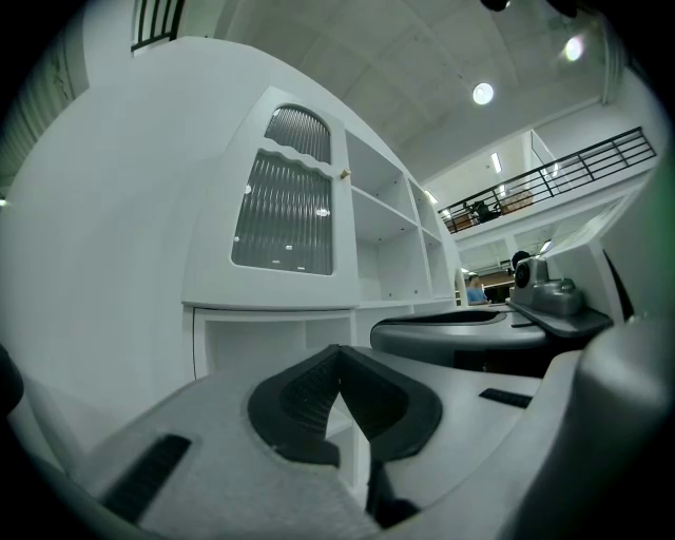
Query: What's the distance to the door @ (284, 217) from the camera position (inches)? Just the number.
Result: 10.9
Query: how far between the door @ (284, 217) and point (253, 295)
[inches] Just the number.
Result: 5.9
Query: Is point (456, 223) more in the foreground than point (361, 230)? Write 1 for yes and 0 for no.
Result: 0
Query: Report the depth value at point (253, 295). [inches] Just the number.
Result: 8.3
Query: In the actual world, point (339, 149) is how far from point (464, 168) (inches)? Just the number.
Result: 214.2
